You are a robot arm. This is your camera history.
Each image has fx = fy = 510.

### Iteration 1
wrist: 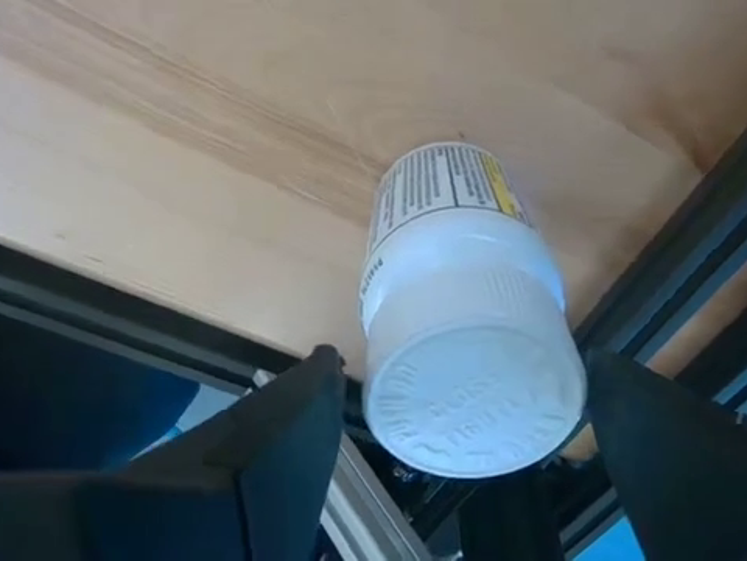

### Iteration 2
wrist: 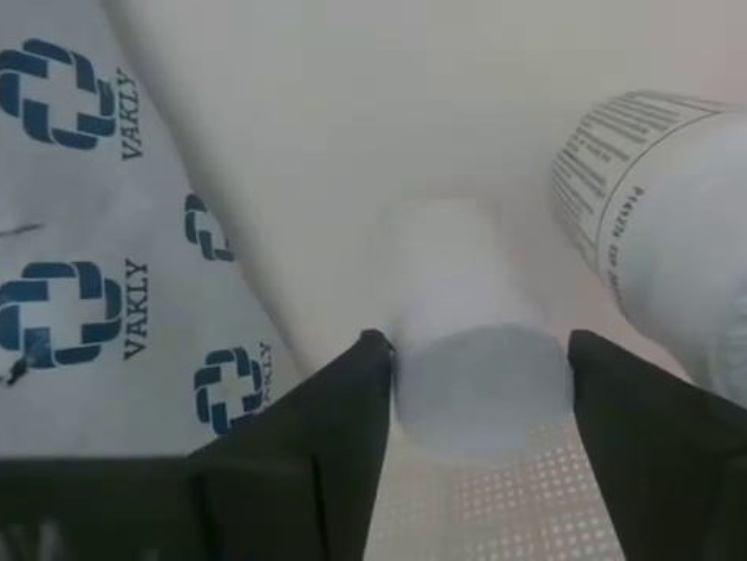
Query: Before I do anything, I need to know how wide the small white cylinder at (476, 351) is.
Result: 2.9 cm
